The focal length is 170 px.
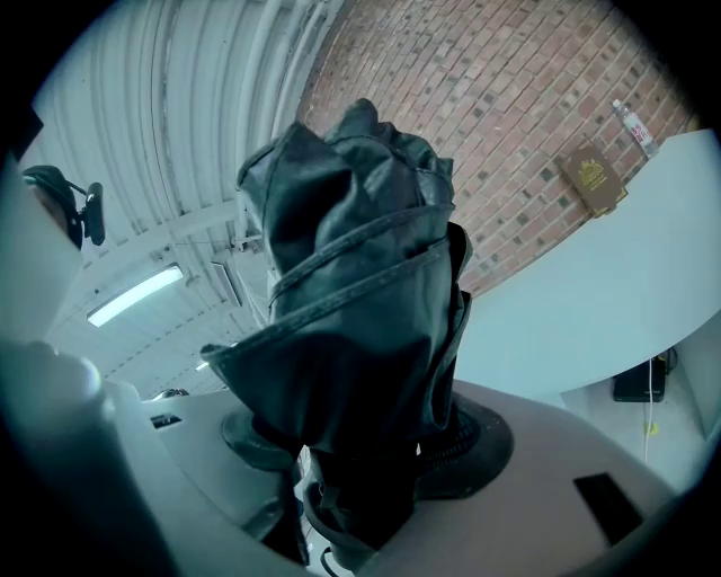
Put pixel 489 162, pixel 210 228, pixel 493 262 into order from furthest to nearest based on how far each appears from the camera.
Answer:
pixel 210 228
pixel 493 262
pixel 489 162

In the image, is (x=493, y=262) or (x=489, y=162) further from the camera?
(x=493, y=262)

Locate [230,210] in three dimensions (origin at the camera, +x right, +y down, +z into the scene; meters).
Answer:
(-1.381, -0.849, 1.418)

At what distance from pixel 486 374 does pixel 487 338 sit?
6.16 inches

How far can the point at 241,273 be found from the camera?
1.254 m

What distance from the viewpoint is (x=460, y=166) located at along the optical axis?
1.860ft

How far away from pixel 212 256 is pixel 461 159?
2.764 m

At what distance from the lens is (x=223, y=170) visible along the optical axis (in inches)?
45.84

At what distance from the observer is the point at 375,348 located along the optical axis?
0.065m

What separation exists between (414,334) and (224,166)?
2110 millimetres

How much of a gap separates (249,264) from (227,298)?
1177mm

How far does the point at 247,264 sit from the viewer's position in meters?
2.040

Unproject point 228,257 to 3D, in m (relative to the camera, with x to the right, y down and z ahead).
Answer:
(-1.702, -0.425, 1.809)

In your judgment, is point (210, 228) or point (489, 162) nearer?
point (489, 162)

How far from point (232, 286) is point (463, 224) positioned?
285.7cm

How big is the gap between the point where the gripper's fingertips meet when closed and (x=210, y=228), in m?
2.407

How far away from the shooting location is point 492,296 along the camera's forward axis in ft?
2.118

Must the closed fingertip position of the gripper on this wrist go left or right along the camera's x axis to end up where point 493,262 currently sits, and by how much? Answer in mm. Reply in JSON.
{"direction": "right", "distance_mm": 613}

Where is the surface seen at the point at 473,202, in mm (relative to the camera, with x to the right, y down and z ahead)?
(484, -384, 606)

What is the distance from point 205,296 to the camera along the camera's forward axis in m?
2.213

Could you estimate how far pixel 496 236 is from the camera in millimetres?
604

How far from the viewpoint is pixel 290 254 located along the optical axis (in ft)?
0.223

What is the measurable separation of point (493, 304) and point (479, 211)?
1.324 ft

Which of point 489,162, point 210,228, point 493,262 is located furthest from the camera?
point 210,228

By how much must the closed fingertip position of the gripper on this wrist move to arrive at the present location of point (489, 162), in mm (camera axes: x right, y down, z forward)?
(519, -567, 379)
